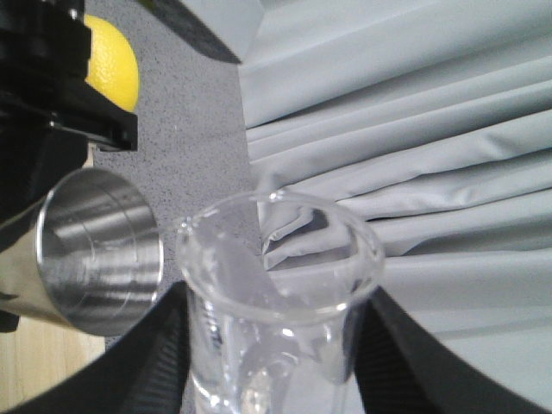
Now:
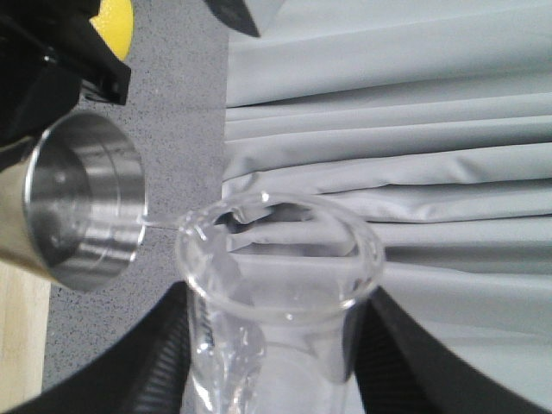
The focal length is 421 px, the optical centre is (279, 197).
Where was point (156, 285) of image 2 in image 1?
hidden
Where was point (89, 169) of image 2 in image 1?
[100, 220]
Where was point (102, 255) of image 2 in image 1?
[125, 300]
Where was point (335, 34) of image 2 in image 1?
[338, 37]
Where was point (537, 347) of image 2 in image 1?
out of view
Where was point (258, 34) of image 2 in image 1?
[239, 61]
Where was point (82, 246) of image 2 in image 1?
[107, 292]
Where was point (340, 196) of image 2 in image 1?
[374, 195]
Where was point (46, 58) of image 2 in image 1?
[51, 123]
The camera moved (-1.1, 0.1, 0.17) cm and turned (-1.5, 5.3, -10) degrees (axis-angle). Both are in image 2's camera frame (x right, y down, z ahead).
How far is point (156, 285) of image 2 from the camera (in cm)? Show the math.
In image 1: hidden, so can't triangulate
Estimated depth ≈ 48.1 cm
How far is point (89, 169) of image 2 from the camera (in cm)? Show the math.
In image 1: (100, 220)
Lens distortion: small
Corrected for the turn = (100, 220) rotated by (1.5, -5.3, 10) degrees = (52, 173)
Disparity in x = 52 - 89 = -37 px
Pixels from centre = 52 - 279 = -227 px
Depth = (focal length · move right - pixels from centre · move ahead) / disparity = (421 · (-1.1) - (-227) · 0.17) / (-37) = (-463.1 - (-38.59)) / (-37) = -424.51 / (-37) = 11.5 cm
